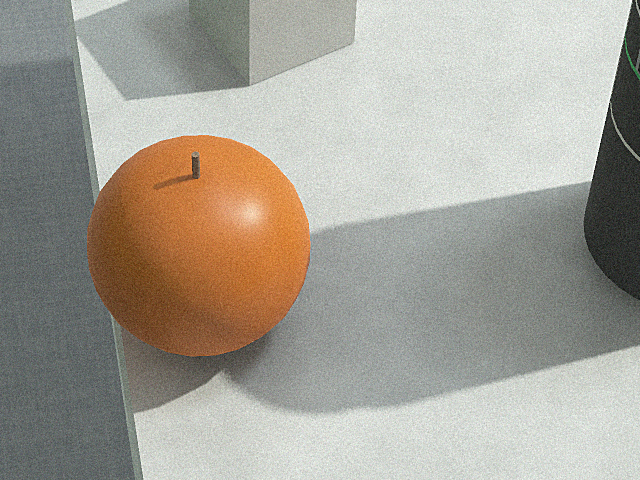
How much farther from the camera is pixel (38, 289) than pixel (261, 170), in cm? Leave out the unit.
81.6
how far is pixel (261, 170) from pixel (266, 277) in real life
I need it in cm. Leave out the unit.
3.6
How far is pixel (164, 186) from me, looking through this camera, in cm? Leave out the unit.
54.4
